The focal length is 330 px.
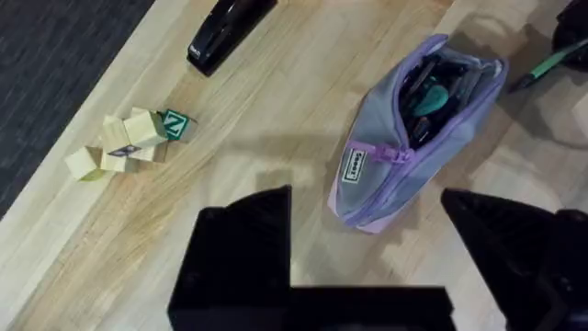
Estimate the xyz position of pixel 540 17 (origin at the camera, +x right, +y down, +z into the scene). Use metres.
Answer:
(0.298, -0.181, 0.400)

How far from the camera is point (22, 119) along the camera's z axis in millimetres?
1349

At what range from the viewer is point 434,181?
39.4 cm

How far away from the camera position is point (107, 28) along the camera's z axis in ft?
4.409

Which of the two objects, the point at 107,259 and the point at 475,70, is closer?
the point at 475,70

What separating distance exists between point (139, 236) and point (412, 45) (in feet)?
1.331

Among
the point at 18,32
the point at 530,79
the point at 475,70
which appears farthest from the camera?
the point at 18,32

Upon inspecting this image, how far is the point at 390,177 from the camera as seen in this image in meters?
0.311

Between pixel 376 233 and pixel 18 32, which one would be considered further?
pixel 18 32

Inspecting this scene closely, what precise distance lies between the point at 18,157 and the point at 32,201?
1196mm

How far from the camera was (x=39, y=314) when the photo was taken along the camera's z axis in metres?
0.408

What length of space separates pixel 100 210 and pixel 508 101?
20.05 inches

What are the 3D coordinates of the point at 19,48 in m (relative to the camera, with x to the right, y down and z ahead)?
(-1.108, -0.492, 1.365)

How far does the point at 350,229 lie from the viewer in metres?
0.395

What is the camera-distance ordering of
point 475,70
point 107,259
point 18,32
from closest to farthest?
point 475,70 < point 107,259 < point 18,32

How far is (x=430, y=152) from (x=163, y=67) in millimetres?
330

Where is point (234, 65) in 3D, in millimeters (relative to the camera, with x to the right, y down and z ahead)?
(-70, -128, 416)

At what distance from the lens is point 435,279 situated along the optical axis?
15.20 inches

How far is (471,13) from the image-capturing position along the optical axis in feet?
1.327

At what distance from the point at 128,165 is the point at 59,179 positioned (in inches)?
4.16

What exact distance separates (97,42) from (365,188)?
1423 mm

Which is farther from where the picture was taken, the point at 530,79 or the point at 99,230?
the point at 99,230

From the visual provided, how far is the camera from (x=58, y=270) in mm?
410
